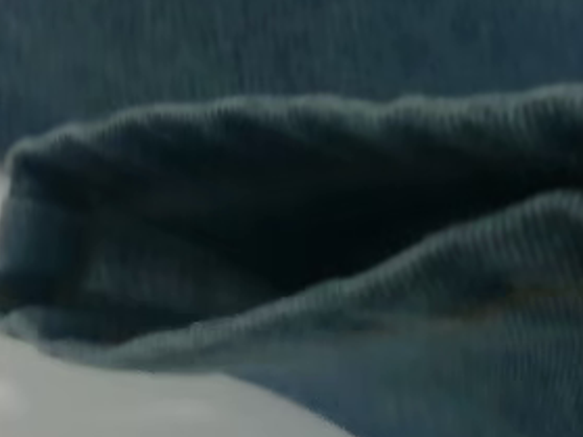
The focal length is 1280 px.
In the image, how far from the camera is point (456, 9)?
0.30 meters

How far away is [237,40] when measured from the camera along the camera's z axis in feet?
0.94

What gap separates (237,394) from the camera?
0.28 metres

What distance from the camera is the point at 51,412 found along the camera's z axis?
27.1 cm

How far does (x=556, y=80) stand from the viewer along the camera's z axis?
296mm

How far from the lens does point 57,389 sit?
0.27m

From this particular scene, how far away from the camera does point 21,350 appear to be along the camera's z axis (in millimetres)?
271

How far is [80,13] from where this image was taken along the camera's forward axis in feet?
0.94
